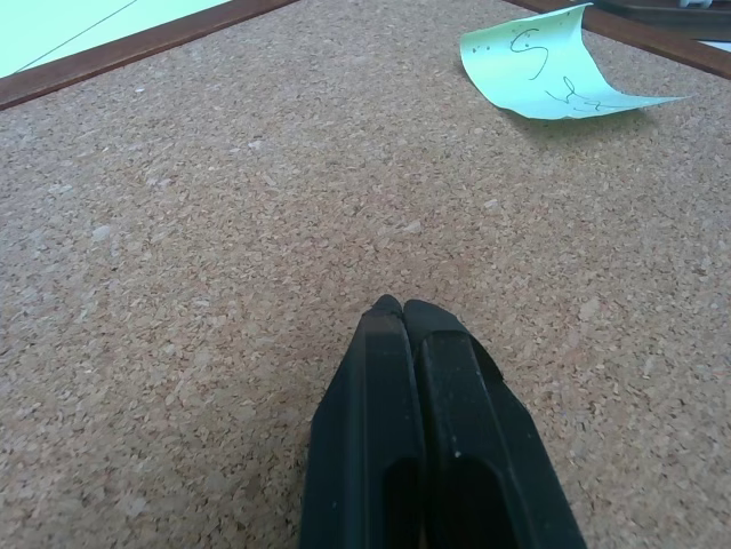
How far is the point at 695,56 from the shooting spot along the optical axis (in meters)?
0.186

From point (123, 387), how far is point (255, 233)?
0.050 metres

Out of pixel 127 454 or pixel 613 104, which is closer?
pixel 127 454

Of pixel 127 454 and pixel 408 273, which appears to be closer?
pixel 127 454

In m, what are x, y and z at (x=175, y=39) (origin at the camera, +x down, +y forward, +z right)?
(-0.102, 0.190, -0.082)

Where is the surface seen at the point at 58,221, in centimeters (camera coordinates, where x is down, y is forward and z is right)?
(-1.6, 12.5, -8.7)

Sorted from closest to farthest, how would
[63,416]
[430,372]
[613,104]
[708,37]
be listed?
1. [430,372]
2. [63,416]
3. [613,104]
4. [708,37]

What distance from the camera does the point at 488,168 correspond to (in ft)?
0.463

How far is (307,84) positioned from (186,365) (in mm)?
119

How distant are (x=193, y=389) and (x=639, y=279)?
111 mm

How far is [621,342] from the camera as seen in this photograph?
10.4 centimetres

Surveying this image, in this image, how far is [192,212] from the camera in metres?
0.128

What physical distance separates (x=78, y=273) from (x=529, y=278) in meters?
0.115

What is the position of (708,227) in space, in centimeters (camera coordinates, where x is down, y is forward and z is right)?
(-1.4, 12.7, 9.8)

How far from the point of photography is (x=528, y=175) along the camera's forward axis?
0.458 feet

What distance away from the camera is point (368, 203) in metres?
0.131

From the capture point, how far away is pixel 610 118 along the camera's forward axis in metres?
0.160

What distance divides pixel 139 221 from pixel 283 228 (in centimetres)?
4.1

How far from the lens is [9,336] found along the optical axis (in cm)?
10.3

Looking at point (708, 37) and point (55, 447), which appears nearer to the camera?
point (55, 447)

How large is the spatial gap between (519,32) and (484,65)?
0.019m

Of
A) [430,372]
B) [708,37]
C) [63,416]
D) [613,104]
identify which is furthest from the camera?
[708,37]

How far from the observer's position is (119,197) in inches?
5.19
